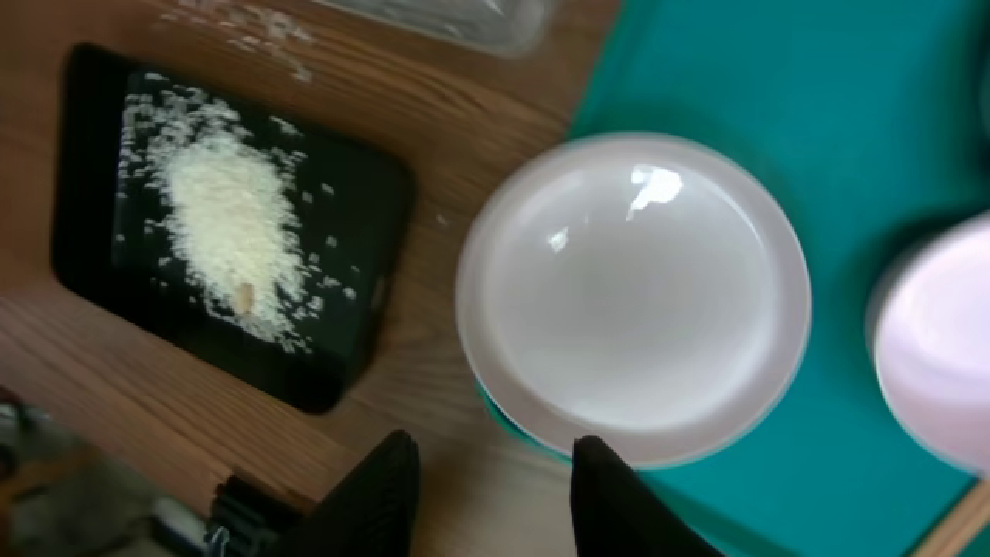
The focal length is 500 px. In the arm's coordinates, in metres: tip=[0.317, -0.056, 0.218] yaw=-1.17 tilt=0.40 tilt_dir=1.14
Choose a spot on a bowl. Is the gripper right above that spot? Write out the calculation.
Bowl: at (634, 288)
Spot straight below the gripper: (593, 281)
Error right in the picture ≈ 0.024 m
Error up in the picture ≈ -0.003 m
Picture right, in the arm's axes = (cos(yaw), sin(yaw)) = (cos(-1.17), sin(-1.17)) = (0.390, -0.921)
Picture up, in the arm's axes = (-sin(yaw), cos(yaw)) = (0.921, 0.390)
Move = error right * picture right + error up * picture up = 0.024 * (0.390, -0.921) + (-0.003) * (0.921, 0.390) = (0.007, -0.023) m
New position = tip + move = (0.317, -0.056) + (0.007, -0.023) = (0.324, -0.079) m
Length of the move = sqrt(0.007^2 + (-0.023)^2) = 0.024 m
Lined up (within 0.02 m)? 0.024 >= 0.02, so no
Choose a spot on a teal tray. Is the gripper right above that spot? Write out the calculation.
Teal tray: at (815, 85)
Spot straight below the gripper: (593, 281)
Error right in the picture ≈ 0.107 m
Error up in the picture ≈ 0.107 m
Picture right, in the arm's axes = (cos(yaw), sin(yaw)) = (cos(-1.17), sin(-1.17)) = (0.390, -0.921)
Picture up, in the arm's axes = (-sin(yaw), cos(yaw)) = (0.921, 0.390)
Move = error right * picture right + error up * picture up = 0.107 * (0.390, -0.921) + 0.107 * (0.921, 0.390) = (0.140, -0.057) m
New position = tip + move = (0.317, -0.056) + (0.140, -0.057) = (0.457, -0.113) m
Length of the move = sqrt(0.140^2 + (-0.057)^2) = 0.151 m
Lined up (within 0.02 m)? 0.151 >= 0.02, so no
